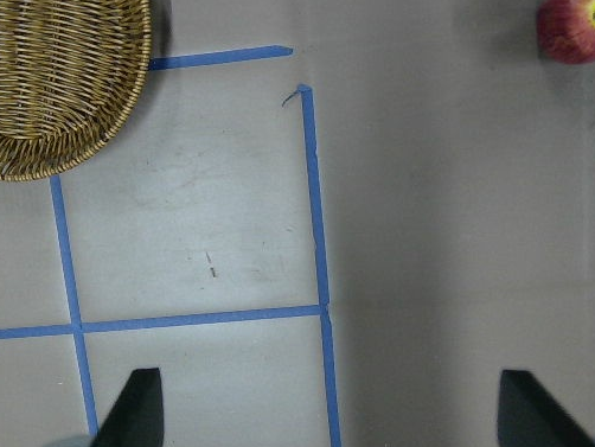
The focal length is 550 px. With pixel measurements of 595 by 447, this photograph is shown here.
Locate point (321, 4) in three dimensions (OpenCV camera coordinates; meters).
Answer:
(0.020, -0.185, 0.460)

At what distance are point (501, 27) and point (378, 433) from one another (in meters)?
0.38

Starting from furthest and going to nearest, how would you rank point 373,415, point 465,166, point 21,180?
point 373,415
point 465,166
point 21,180

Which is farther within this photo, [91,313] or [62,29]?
[91,313]

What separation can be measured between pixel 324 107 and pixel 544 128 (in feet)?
0.62

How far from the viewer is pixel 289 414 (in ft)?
1.73

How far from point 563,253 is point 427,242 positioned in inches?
4.70

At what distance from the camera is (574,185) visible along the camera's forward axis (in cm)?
48.5

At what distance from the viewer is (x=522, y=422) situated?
13.5cm

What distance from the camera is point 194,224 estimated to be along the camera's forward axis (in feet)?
1.62

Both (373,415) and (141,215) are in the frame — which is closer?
(141,215)

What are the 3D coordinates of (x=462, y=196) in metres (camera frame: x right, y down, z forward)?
(0.144, -0.024, 0.488)

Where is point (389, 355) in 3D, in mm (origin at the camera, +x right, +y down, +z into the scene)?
(84, 121, 515)

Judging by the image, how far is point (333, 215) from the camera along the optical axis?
1.614 ft

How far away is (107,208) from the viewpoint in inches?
19.36

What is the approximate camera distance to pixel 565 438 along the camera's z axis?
0.378ft

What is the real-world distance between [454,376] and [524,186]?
184 mm

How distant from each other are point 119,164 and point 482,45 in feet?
1.08

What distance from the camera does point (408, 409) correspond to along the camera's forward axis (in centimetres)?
52.5

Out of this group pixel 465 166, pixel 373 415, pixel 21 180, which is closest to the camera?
pixel 21 180

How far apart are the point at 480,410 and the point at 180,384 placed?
28.2cm

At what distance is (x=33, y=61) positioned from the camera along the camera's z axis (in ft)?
1.52

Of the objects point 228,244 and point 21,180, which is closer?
point 21,180
